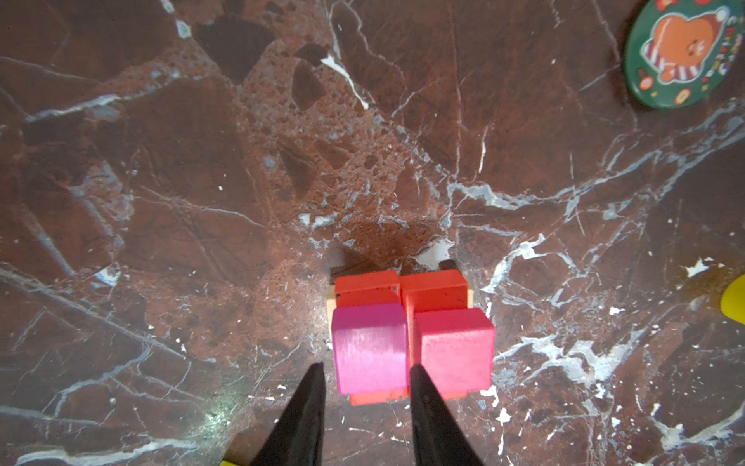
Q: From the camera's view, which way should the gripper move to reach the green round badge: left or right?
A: right
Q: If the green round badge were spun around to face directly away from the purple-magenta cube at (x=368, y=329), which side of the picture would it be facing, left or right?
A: right
